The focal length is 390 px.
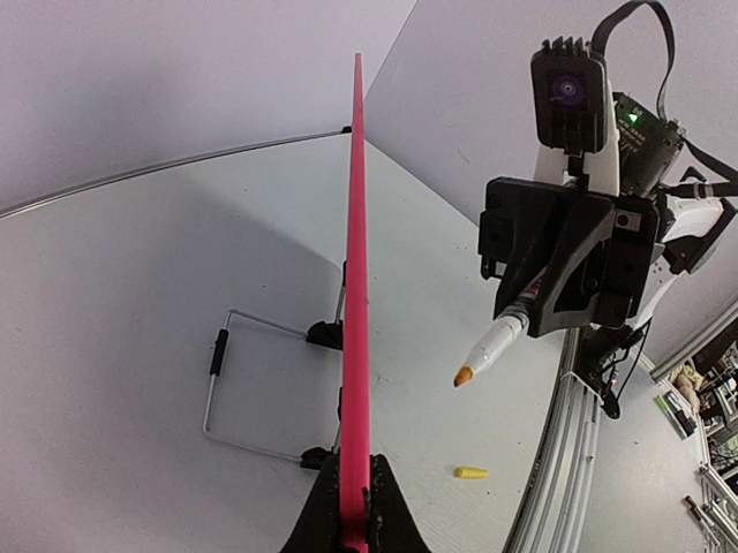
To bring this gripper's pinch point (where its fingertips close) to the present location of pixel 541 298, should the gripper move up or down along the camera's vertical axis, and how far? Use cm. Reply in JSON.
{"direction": "up", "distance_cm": 4.0}

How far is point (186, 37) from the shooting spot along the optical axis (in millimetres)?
462

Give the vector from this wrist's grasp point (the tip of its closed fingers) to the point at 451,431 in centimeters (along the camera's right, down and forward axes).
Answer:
(11.5, 15.0, 35.9)

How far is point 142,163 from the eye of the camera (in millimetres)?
559

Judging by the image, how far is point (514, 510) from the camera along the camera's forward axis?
1.306ft

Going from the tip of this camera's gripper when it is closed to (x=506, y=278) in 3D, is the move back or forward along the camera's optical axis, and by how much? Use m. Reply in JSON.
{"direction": "forward", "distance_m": 0.061}

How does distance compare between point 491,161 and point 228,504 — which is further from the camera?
point 491,161

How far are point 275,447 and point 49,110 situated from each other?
1.595 feet

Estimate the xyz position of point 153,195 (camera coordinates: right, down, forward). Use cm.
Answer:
(-30.0, -10.8, 51.5)

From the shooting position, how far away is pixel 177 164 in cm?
59.9

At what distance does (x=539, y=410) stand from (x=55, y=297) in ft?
2.209

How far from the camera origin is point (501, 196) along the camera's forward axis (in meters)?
0.208

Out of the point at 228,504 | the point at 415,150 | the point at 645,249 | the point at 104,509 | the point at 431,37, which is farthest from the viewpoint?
the point at 415,150

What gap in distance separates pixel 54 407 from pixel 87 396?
3.5 cm

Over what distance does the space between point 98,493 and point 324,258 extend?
431 millimetres

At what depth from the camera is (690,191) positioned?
1.001 feet

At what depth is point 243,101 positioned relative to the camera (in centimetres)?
65.6

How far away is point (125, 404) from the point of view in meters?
0.307

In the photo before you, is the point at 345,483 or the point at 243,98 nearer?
the point at 345,483

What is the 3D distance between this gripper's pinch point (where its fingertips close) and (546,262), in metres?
0.125

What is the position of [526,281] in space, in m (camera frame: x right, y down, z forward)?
(0.071, 0.005, 0.157)

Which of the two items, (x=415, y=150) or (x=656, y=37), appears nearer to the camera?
(x=656, y=37)

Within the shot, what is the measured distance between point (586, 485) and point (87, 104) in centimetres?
88.4

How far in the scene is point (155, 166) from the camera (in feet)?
1.892

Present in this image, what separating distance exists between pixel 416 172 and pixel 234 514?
2.909 feet

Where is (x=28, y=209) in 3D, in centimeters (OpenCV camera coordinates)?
(-43.8, -8.0, 38.8)

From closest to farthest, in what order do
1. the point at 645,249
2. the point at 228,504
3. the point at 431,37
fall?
the point at 645,249 < the point at 228,504 < the point at 431,37
